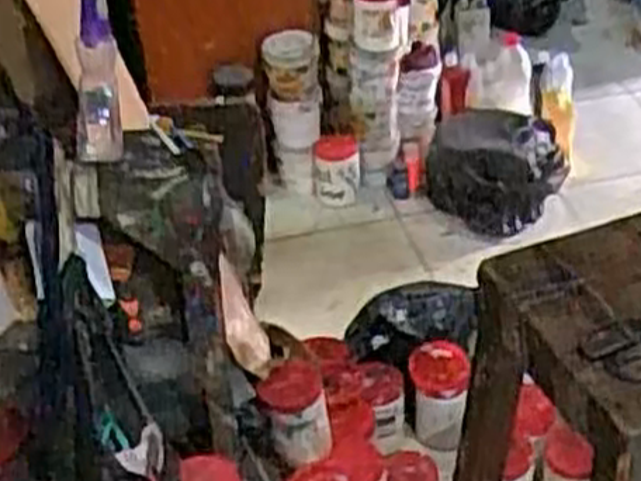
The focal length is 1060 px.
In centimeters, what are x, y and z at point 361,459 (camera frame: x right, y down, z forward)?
(7.7, 39.8, 191.0)

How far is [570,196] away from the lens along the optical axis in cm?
268.5

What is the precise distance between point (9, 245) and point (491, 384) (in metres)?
0.568

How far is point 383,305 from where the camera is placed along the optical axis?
199.0 centimetres

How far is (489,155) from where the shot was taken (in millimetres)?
2456

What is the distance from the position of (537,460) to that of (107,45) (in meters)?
0.978

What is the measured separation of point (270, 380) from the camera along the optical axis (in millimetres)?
1676

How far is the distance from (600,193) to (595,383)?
1.726m

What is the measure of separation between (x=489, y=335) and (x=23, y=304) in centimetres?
51.8

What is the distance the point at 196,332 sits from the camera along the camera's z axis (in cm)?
142.3

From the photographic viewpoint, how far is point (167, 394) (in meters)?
1.553

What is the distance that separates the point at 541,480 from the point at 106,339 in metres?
0.809

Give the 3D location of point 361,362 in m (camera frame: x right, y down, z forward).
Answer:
(0.078, 0.223, 1.921)

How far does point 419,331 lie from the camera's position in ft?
6.480

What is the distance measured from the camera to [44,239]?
120.3 cm

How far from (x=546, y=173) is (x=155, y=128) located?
1.367 m

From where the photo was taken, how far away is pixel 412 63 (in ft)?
8.341

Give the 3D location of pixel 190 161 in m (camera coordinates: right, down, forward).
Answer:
(-0.144, -0.088, 1.211)
